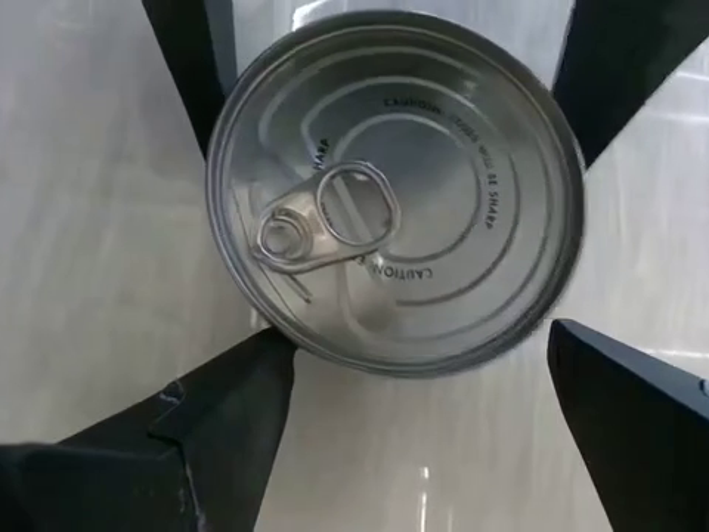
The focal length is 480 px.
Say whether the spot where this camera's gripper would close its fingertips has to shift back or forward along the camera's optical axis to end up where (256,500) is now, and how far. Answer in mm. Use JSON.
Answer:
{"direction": "back", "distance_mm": 25}

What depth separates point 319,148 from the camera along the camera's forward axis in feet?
0.320

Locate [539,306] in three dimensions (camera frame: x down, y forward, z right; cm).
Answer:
(0.8, 8.9, 3.5)

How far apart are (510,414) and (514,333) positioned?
0.185 ft

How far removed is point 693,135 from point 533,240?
0.122m

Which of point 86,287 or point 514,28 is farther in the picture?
point 514,28

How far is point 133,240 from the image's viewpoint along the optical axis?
0.135 m

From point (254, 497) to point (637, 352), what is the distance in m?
0.072

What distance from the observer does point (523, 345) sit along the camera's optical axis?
140 mm

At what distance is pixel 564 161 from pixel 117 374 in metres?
0.118

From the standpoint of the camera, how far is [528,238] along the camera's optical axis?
0.302 ft

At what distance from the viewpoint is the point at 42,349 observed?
0.126 m

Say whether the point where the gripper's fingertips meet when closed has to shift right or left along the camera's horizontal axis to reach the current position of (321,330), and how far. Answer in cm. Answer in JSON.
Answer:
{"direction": "left", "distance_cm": 2.4}

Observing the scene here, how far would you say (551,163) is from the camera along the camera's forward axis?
0.093 m

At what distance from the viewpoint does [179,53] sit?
9.6cm

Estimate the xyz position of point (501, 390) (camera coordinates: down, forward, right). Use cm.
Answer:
(3.6, 13.6, 4.3)

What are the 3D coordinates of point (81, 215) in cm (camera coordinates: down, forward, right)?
(-1.4, 13.5, -7.4)

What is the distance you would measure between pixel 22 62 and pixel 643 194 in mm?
197

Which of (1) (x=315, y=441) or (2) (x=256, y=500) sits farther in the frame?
(1) (x=315, y=441)

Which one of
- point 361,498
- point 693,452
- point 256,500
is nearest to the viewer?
point 693,452

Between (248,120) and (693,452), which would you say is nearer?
(693,452)

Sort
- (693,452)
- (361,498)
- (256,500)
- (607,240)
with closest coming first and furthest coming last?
(693,452) < (256,500) < (361,498) < (607,240)

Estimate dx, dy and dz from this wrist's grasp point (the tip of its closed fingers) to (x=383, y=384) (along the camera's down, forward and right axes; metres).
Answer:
(0.014, 0.025, -0.010)

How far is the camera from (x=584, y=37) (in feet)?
0.357

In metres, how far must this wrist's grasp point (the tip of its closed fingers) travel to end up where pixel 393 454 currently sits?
0.039

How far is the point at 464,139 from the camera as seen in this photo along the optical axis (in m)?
0.096

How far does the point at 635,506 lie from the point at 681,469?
0.58 inches
